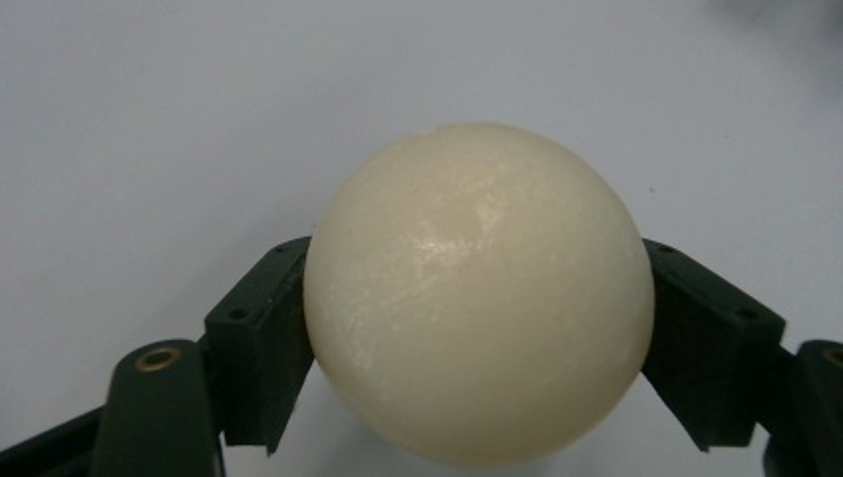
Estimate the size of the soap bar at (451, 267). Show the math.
True size: about 5.7 cm
Edge pixels: (356, 172), (602, 418)
Size in pixels = sqrt((602 - 356)^2 + (418 - 172)^2) = 348 px
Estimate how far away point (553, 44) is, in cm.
20.0
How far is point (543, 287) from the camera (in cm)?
6.4
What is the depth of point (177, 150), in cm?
17.4
